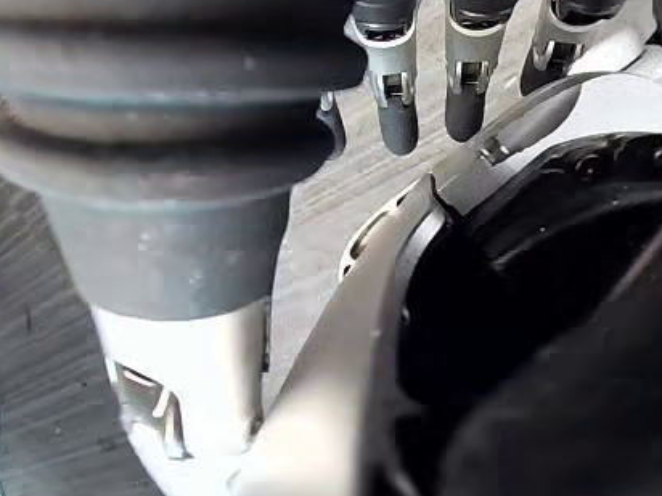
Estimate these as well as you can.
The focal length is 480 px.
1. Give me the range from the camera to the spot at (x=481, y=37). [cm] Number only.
13.5
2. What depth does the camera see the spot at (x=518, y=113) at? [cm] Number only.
13.8
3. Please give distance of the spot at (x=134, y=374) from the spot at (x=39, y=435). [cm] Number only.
121.5
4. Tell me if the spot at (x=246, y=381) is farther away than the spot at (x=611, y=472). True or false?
true
